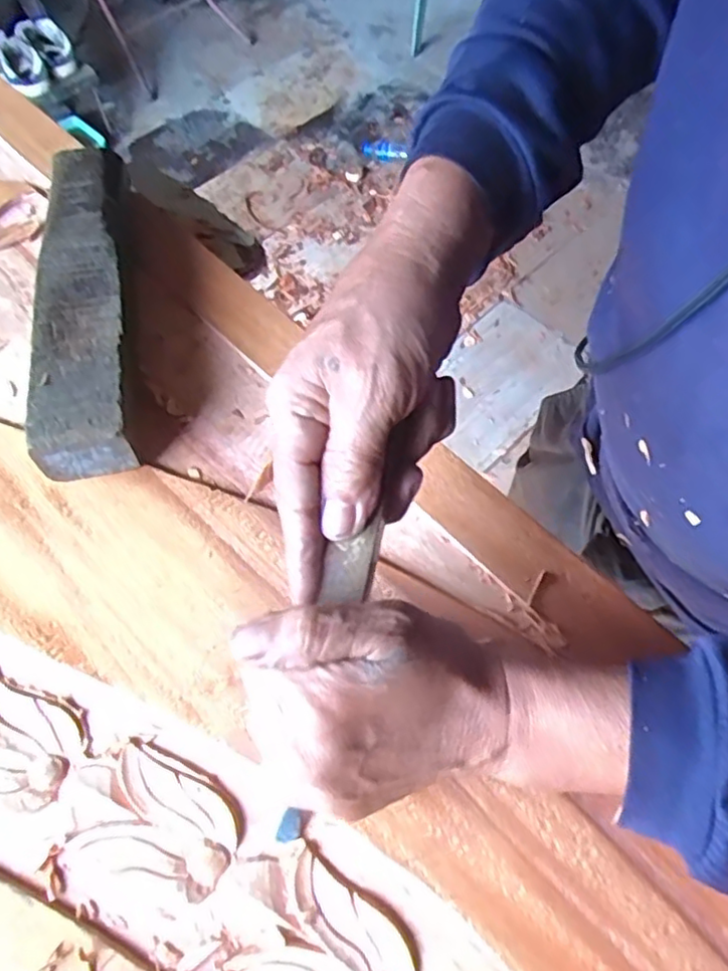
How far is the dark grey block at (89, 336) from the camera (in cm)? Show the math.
Edge pixels: (64, 150), (83, 480)
Physical span ≈ 22.5 cm
Span in pixels = √((83 - 64)² + (480 - 150)²) = 331 px
Focal length ≈ 640 px
Distance from the camera = focal length · physical span / span in pixels = 640 · 22.5 / 331 = 43.5 cm
